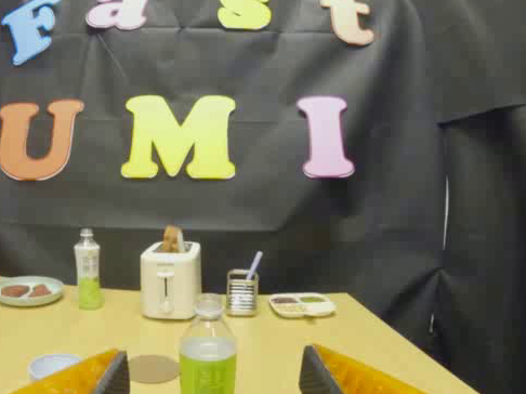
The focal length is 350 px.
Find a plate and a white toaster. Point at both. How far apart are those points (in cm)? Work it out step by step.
Plate: pixel (26, 291), depth ≈ 81.9 cm
White toaster: pixel (170, 279), depth ≈ 75.2 cm
Difference in the image plane ≈ 42.0 cm
Depth difference = 81.9 - 75.2 = 6.7 cm
Distance = sqrt(difference in the image plane^2 + depth difference^2) = sqrt(42.0^2 + 6.7^2) = 42.5 cm
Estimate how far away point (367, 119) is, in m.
1.03
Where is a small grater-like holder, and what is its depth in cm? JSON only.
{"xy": [242, 289], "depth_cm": 82.7}
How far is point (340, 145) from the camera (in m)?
1.04
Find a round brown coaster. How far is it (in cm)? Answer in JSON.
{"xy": [153, 369], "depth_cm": 50.5}
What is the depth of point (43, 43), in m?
1.06
